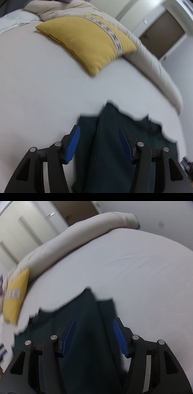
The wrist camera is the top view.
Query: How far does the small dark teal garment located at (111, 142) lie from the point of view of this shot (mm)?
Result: Approx. 167 millimetres.
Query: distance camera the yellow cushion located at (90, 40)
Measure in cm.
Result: Approx. 27.2 centimetres.
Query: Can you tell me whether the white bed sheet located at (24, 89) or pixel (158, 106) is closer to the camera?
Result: The white bed sheet located at (24, 89).
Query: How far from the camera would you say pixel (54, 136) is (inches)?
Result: Approx. 5.3 inches.
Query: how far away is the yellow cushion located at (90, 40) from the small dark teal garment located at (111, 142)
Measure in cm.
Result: Approx. 31.3 centimetres.
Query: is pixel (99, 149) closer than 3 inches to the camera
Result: No.
